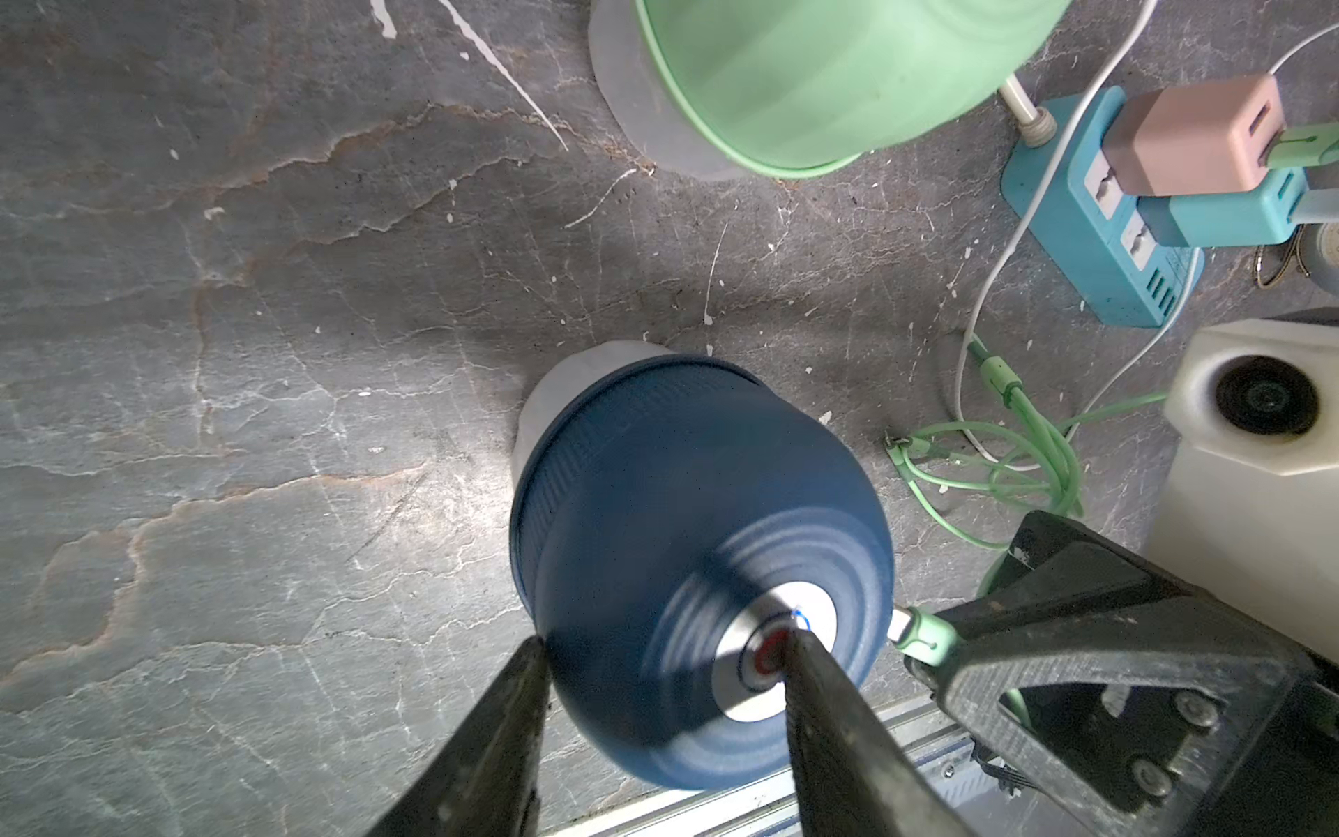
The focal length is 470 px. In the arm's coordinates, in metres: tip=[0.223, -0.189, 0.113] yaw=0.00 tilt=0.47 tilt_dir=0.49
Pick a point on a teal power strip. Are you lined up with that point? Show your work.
Teal power strip: at (1127, 274)
Where the gripper would land: (668, 664)
Offset right in the picture ≈ 0.309 m
Offset up in the picture ≈ 0.069 m
Picture right, in the arm's axes = (cos(yaw), sin(yaw)) = (cos(0.00), sin(0.00)) = (1.000, 0.000)
Picture up, in the arm's axes = (-sin(yaw), cos(yaw)) = (0.000, 1.000)
Move = offset right × picture right + offset up × picture up = 0.309 × (1.000, 0.000) + 0.069 × (0.000, 1.000) = (0.309, 0.069) m
Goal = tip + move = (0.223, -0.189) + (0.309, 0.069) = (0.532, -0.120) m
Distance to move = √(0.309² + 0.069²) = 0.317 m
Lined up (within 0.02 m)? 0.317 ≥ 0.02, so no
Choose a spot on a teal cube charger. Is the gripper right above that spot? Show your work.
Teal cube charger: at (1211, 219)
Where the gripper would land: (668, 664)
Offset right in the picture ≈ 0.308 m
Offset up in the picture ≈ 0.094 m
Picture right, in the arm's axes = (cos(yaw), sin(yaw)) = (cos(0.00), sin(0.00)) = (1.000, 0.000)
Picture up, in the arm's axes = (-sin(yaw), cos(yaw)) = (0.000, 1.000)
Move = offset right × picture right + offset up × picture up = 0.308 × (1.000, 0.000) + 0.094 × (0.000, 1.000) = (0.308, 0.094) m
Goal = tip + move = (0.223, -0.189) + (0.308, 0.094) = (0.531, -0.095) m
Distance to move = √(0.308² + 0.094²) = 0.322 m
Lined up (within 0.02 m)? 0.322 ≥ 0.02, so no
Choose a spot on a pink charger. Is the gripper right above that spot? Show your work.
Pink charger: at (1188, 137)
Where the gripper would land: (668, 664)
Offset right in the picture ≈ 0.258 m
Offset up in the picture ≈ 0.123 m
Picture right, in the arm's axes = (cos(yaw), sin(yaw)) = (cos(0.00), sin(0.00)) = (1.000, 0.000)
Picture up, in the arm's axes = (-sin(yaw), cos(yaw)) = (0.000, 1.000)
Move = offset right × picture right + offset up × picture up = 0.258 × (1.000, 0.000) + 0.123 × (0.000, 1.000) = (0.258, 0.123) m
Goal = tip + move = (0.223, -0.189) + (0.258, 0.123) = (0.481, -0.066) m
Distance to move = √(0.258² + 0.123²) = 0.286 m
Lined up (within 0.02 m)? 0.286 ≥ 0.02, so no
